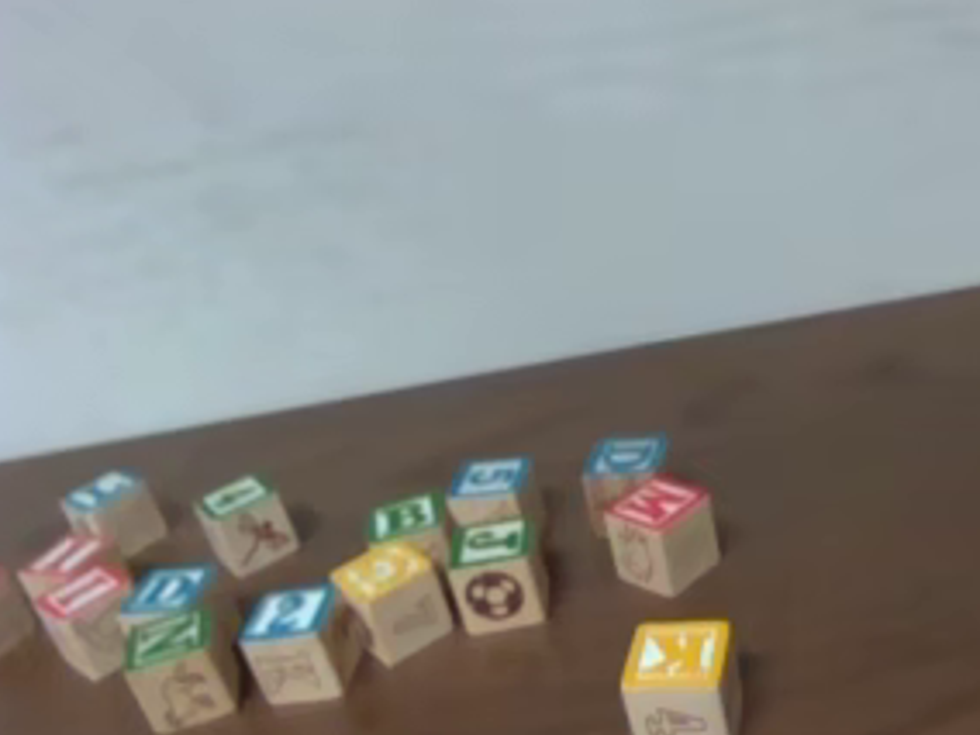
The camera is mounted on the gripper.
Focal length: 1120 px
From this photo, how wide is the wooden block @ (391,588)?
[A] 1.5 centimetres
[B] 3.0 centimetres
[B] 3.0 centimetres
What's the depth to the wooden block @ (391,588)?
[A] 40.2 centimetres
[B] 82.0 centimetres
[A] 40.2 centimetres
